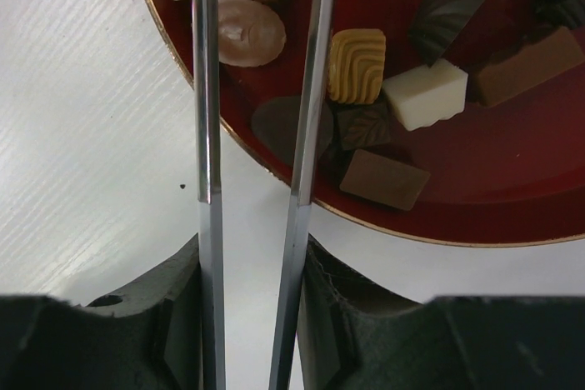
Prompt: Using the usual image convention with the origin at the top-left corner, which has a smaller row index: the brown block @ 382,179 or the white block @ 426,92?
Response: the white block

Prompt: Should a rope on the white block @ 426,92 be pulled leftwards to centre it in the frame?
Response: yes

